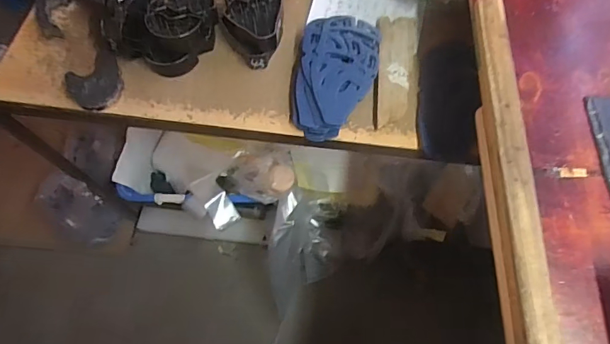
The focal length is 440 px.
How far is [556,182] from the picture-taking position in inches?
19.90

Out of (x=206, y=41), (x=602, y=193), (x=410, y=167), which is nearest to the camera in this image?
(x=602, y=193)

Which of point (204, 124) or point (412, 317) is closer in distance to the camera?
point (204, 124)

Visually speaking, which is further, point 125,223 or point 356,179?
point 125,223

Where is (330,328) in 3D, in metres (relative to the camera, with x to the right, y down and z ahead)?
(0.075, 0.445, 1.258)

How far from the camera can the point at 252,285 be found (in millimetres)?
1333

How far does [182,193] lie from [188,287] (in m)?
0.483

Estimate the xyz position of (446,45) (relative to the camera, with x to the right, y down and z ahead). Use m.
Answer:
(0.261, -0.232, 0.794)

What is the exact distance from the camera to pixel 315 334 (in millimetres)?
1254

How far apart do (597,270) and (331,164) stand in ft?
2.303

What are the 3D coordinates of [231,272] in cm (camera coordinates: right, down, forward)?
(-22.1, 31.1, 138.5)

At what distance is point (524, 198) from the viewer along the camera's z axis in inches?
18.63

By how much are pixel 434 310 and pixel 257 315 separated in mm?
509

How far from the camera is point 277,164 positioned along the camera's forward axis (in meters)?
0.970

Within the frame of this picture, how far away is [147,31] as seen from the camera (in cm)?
75.1

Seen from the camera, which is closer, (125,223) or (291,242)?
(291,242)

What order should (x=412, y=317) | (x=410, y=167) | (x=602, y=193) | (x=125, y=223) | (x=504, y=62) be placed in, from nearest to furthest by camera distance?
(x=602, y=193), (x=504, y=62), (x=410, y=167), (x=412, y=317), (x=125, y=223)

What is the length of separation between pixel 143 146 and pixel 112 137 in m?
0.132

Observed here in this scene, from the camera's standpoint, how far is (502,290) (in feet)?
1.580

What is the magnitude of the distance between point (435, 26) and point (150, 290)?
3.852ft

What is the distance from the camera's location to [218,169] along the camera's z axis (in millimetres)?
1083

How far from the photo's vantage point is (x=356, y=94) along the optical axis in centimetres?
70.1

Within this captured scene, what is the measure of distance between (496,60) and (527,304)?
0.992 feet
